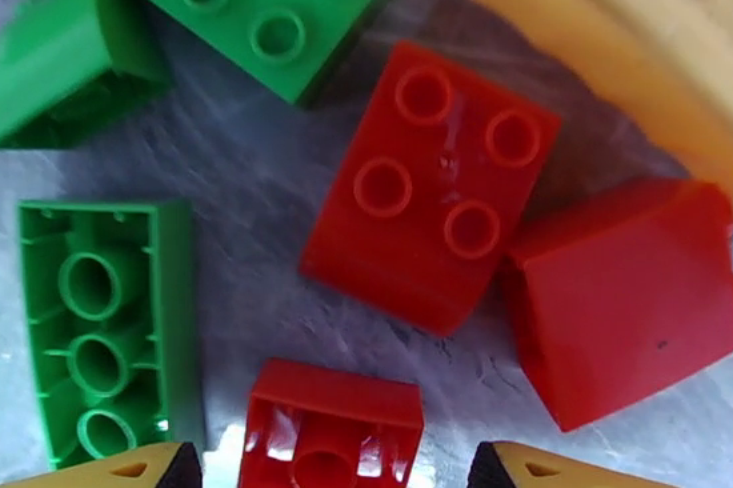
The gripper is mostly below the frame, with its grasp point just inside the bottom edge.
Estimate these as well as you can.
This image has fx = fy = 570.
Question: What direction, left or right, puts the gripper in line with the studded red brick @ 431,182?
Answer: Right, no doubt.

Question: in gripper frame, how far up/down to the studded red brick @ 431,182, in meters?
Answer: The up/down offset of the studded red brick @ 431,182 from the tool axis, in the gripper's frame, is 0.044 meters up.

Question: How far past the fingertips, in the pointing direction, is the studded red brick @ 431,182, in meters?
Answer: 0.024 meters ahead.

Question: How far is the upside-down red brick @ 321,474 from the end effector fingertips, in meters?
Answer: About 0.006 meters from the upside-down red brick @ 321,474.

